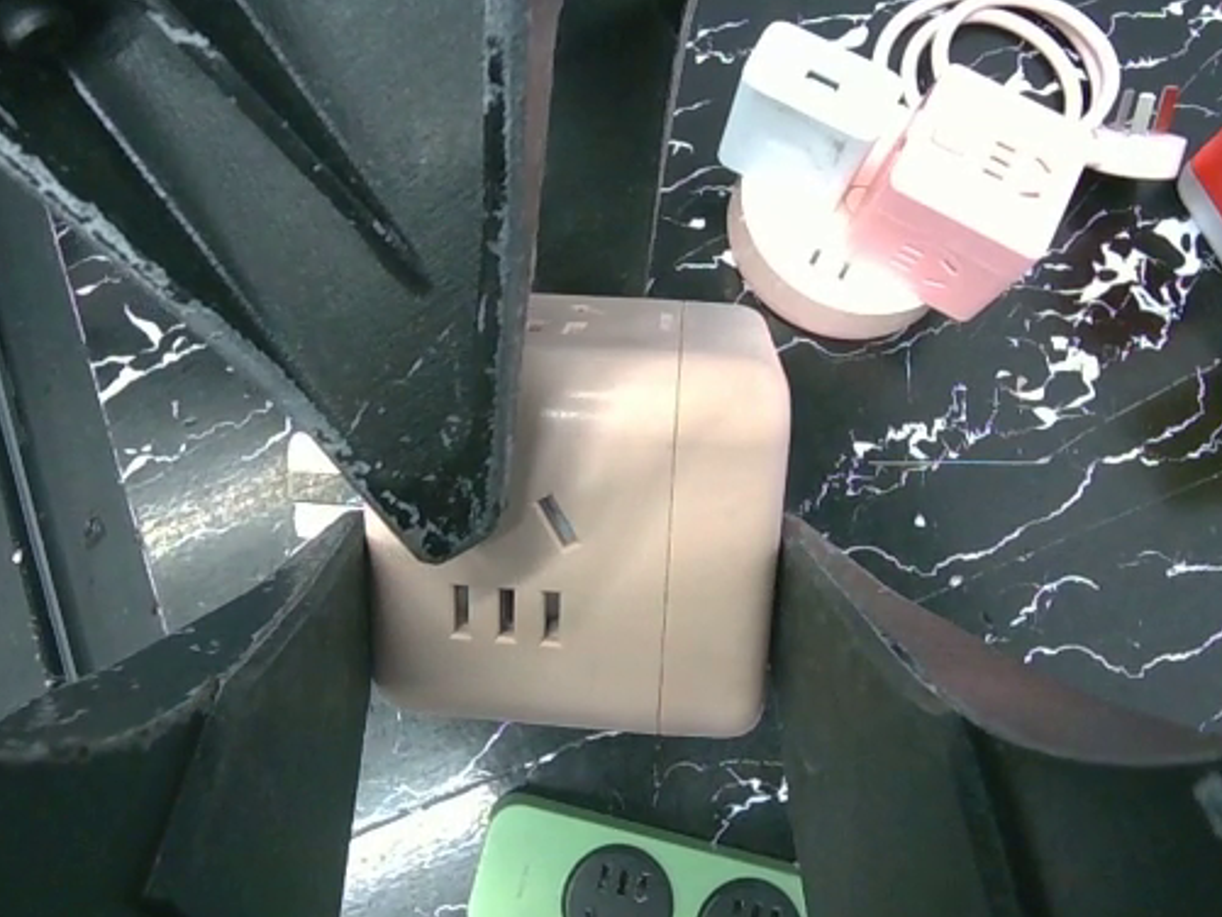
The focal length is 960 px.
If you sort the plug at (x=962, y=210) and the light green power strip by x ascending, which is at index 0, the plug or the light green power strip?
The light green power strip
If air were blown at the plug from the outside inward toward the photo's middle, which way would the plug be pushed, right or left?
Left
